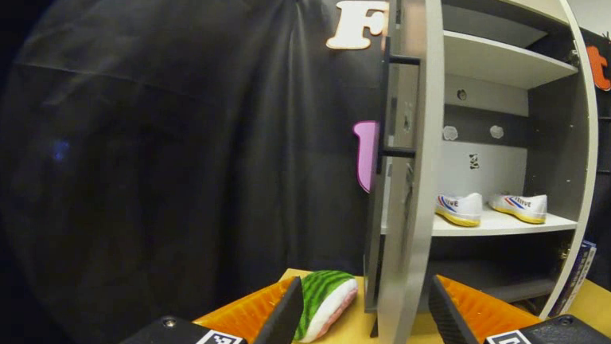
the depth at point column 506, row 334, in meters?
About 0.052 meters.
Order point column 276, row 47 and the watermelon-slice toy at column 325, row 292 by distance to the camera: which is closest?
The watermelon-slice toy at column 325, row 292.
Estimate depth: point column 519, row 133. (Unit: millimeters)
About 622 millimeters.
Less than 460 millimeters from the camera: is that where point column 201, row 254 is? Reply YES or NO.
NO.
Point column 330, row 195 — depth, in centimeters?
About 101.0 centimeters.
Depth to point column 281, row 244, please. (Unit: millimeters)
About 1078 millimeters.
